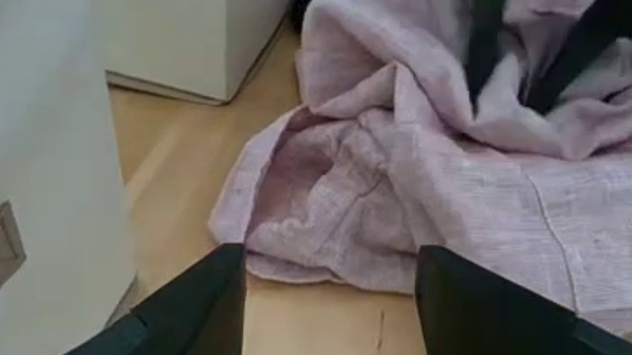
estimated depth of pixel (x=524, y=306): 0.079 meters
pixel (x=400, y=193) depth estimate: 0.254 meters
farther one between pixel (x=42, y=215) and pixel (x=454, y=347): Pixel (x=42, y=215)
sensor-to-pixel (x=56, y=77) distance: 0.185 meters
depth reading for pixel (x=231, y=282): 0.089 meters
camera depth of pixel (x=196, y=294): 0.080 meters
